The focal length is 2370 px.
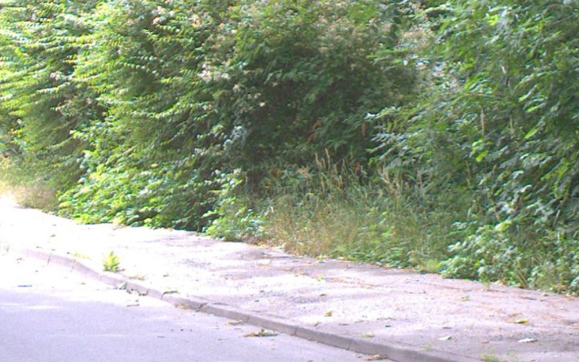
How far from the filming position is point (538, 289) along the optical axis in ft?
57.8

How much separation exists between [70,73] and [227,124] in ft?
21.7

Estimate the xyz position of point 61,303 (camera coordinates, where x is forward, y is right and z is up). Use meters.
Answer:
(18.47, -1.78, -0.95)

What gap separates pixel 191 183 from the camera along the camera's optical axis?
26.0m

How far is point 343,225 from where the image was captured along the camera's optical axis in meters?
22.1

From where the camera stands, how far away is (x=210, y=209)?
26017 mm

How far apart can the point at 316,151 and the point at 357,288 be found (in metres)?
6.42

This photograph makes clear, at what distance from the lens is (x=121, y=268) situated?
68.7 feet

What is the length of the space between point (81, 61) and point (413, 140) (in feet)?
36.6

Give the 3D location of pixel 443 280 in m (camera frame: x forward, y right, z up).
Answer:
(18.55, 1.20, -0.77)

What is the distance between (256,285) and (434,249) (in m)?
1.60

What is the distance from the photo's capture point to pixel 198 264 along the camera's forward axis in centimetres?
2084

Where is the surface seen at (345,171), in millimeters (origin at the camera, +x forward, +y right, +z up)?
(22281, 522, 91)

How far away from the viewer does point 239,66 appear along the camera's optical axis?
25.2m

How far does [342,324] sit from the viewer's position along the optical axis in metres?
15.9

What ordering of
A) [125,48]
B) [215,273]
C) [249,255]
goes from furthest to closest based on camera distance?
[125,48], [249,255], [215,273]

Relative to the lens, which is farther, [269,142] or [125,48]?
[125,48]

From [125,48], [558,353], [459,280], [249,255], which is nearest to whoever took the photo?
[558,353]

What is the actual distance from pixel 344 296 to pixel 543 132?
2.84 m

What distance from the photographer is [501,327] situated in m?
15.2

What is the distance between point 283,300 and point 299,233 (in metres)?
5.11

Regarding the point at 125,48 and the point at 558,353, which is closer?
the point at 558,353

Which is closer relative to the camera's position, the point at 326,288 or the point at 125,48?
the point at 326,288
